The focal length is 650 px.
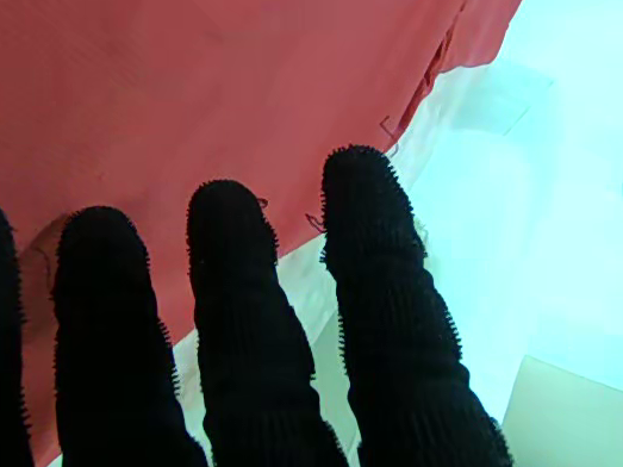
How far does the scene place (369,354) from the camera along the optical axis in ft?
0.345

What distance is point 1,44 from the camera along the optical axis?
4.43 inches

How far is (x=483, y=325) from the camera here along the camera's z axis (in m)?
0.529

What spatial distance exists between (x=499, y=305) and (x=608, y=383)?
9.3 centimetres

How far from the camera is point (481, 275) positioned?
56.1 cm

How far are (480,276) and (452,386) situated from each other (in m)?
0.475

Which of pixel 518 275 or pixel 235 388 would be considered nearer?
pixel 235 388

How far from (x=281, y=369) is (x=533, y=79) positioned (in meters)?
0.702

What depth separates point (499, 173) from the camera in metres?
0.640

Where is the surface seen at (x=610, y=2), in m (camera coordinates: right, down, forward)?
(0.377, -0.294, 0.835)

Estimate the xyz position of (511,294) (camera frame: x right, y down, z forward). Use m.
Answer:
(0.162, 0.049, 0.550)

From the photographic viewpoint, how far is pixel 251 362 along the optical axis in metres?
0.107

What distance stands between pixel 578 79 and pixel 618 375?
366 mm

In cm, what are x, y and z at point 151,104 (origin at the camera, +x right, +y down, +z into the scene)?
(-4.2, -3.4, 16.5)

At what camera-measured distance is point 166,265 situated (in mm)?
206

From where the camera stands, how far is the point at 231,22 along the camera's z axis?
181 mm

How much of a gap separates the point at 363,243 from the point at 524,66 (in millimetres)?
702

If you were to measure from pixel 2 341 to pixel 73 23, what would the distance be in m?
0.066

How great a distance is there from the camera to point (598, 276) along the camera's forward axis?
566mm
